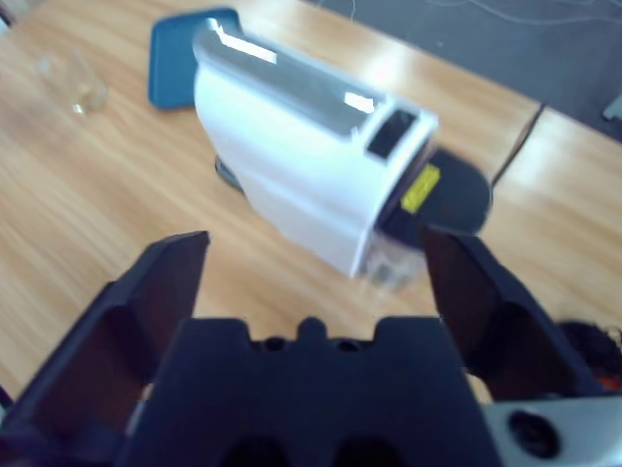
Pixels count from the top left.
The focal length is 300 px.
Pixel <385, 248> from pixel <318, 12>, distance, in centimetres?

The estimated distance from pixel <318, 12> to pixel <385, 248> is 55.1 cm.

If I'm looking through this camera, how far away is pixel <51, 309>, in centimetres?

The depth of pixel <51, 309> is 40.3 cm.

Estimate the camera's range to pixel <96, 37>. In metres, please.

The range from the camera to pixel <96, 37> is 0.611 m.

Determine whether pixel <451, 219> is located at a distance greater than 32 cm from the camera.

no

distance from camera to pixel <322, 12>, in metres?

Seen from the camera, pixel <322, 12> lies at a depth of 0.597 m.

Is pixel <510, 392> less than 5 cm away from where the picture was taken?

no

